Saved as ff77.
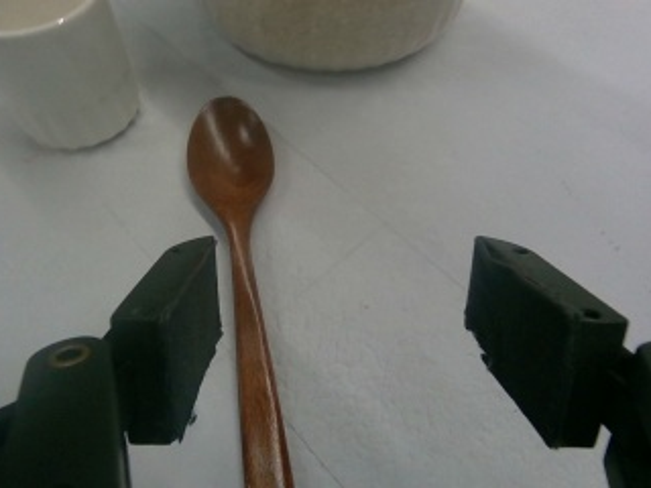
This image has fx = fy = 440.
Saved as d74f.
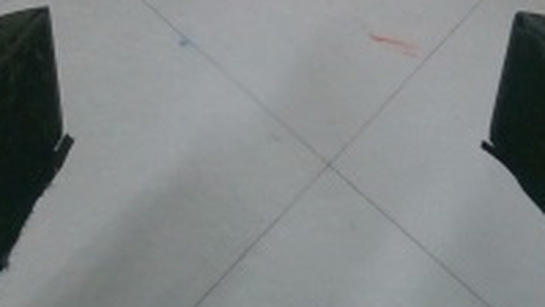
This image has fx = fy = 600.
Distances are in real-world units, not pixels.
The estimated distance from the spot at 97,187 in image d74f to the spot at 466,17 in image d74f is 11.4 cm.
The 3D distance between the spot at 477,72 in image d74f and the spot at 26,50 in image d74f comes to 12.3 cm.
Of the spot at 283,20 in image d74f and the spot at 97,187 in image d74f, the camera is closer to the spot at 97,187 in image d74f.
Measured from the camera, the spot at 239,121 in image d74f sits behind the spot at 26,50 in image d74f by 6.3 cm.
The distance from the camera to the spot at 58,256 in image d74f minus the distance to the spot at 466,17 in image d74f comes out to -4.1 cm.
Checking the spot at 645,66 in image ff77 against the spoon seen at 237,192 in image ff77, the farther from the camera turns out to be the spot at 645,66 in image ff77.
